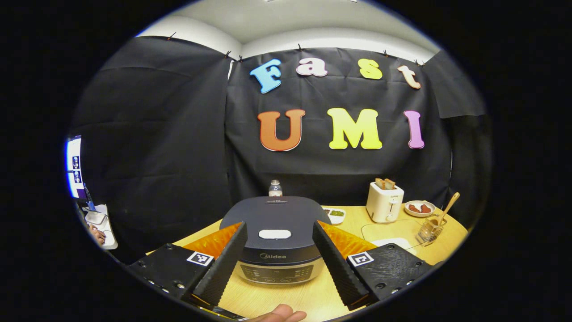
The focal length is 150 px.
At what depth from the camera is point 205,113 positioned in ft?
2.730

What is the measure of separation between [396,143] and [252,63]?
1363 mm

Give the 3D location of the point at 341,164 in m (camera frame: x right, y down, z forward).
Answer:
(0.351, 0.017, 0.831)

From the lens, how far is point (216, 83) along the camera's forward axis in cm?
86.6

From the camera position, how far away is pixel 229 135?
3.187 feet

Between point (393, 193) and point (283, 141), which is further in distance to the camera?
point (283, 141)

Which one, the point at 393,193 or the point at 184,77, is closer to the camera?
the point at 393,193

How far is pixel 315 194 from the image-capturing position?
868mm

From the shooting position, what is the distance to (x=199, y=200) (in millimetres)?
807

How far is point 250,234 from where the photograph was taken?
20.3 cm

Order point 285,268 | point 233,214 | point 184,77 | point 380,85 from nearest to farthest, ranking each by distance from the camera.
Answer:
point 285,268, point 233,214, point 184,77, point 380,85

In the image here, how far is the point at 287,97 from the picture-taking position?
0.912 m

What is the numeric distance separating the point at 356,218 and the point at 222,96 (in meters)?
1.256

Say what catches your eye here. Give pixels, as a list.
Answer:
- small square black-and-white marker tag [199, 258]

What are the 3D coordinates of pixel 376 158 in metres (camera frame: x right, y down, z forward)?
(0.594, -0.028, 0.776)

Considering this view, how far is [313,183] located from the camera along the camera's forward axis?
86.6 centimetres

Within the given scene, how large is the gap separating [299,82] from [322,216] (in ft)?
3.318

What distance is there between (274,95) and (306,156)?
1.843 feet
